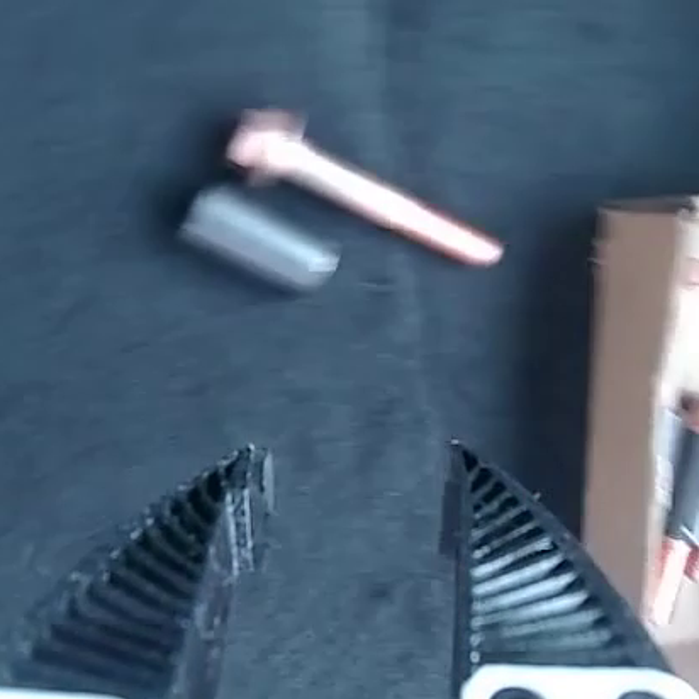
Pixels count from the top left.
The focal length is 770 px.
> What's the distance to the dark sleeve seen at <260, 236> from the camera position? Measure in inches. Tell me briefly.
Depth: 7.7 inches.
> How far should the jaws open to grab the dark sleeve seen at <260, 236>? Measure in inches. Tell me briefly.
Around 0.7 inches across.
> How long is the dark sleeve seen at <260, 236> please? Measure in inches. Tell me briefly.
around 1.6 inches
